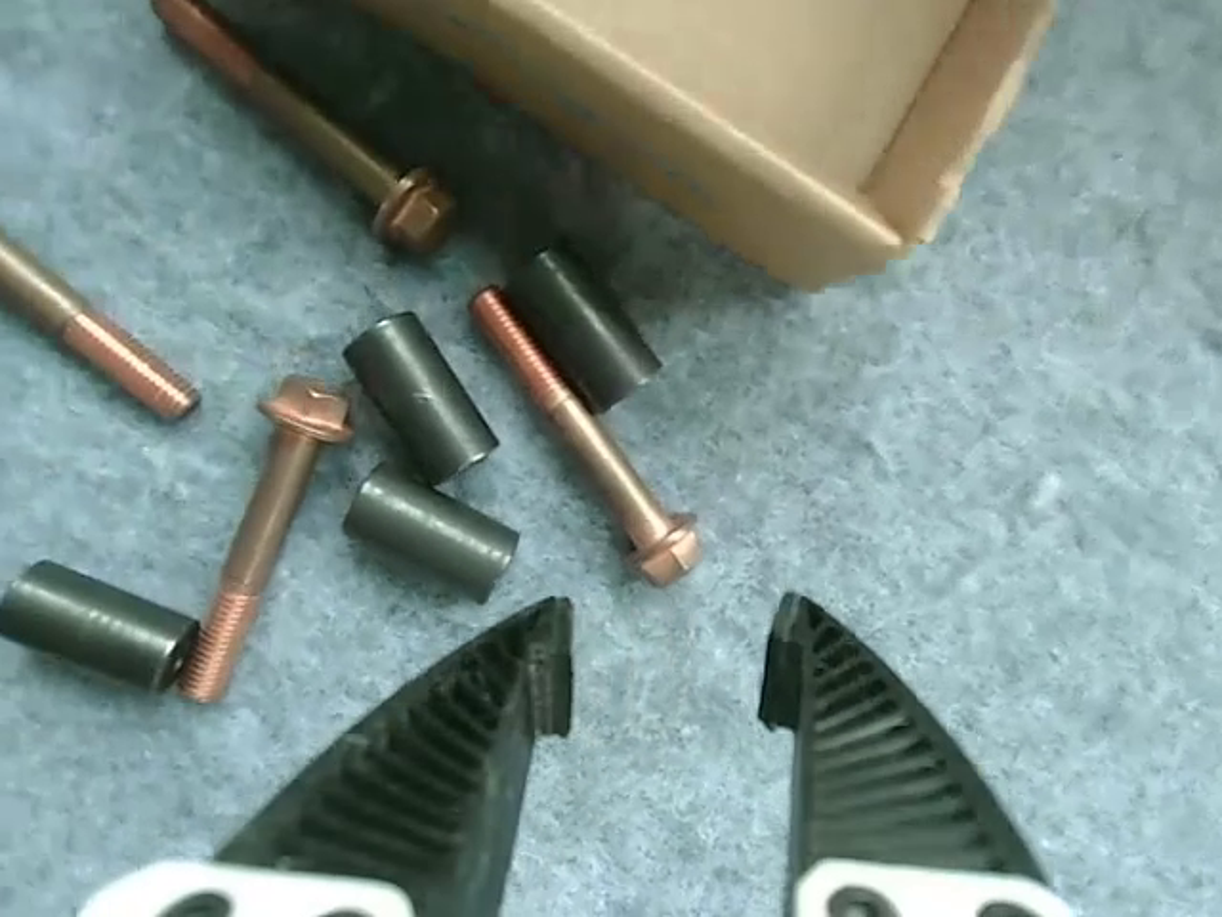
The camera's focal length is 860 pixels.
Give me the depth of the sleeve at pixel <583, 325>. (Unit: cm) Around 18.0cm.
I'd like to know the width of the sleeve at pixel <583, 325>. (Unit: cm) Around 1.8cm.
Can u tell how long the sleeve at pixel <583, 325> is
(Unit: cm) Around 3.4cm.
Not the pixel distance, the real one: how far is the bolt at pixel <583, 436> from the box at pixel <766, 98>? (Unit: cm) Around 8.7cm.
